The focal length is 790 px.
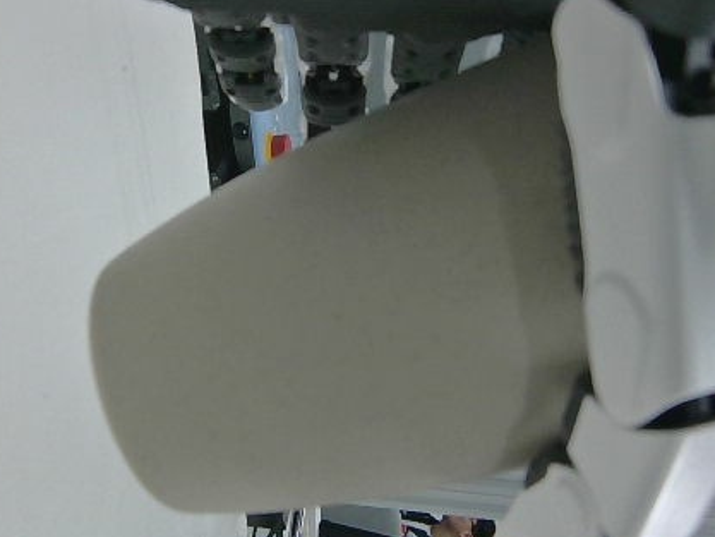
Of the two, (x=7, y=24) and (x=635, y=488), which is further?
(x=7, y=24)

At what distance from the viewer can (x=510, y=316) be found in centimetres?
10.5

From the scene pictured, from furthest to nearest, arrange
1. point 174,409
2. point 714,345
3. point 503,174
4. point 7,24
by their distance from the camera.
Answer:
point 7,24
point 174,409
point 503,174
point 714,345

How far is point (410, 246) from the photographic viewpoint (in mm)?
109

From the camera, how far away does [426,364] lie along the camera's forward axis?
0.109 meters

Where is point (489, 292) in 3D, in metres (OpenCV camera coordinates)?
(0.017, 0.003, 0.105)

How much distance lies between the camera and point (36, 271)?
0.394m

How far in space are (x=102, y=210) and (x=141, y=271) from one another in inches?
13.65

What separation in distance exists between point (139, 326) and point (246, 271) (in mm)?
23

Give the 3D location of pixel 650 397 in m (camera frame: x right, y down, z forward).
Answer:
(0.031, 0.013, 0.084)

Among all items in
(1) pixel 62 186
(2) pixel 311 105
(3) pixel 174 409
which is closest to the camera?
(3) pixel 174 409

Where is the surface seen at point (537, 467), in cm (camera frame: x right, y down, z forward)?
(2.5, 2.8, 11.3)

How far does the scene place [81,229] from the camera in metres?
0.438

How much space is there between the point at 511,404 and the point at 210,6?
64mm

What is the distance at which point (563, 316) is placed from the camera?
4.05 inches

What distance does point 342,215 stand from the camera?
11.5 centimetres

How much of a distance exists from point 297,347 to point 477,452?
0.030 metres

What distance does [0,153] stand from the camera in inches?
14.05

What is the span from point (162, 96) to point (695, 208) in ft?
1.648

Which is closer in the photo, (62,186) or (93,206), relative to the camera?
(62,186)

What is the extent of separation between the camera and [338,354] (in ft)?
0.373

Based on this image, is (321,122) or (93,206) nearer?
(321,122)

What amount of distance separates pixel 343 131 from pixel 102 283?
5.2cm
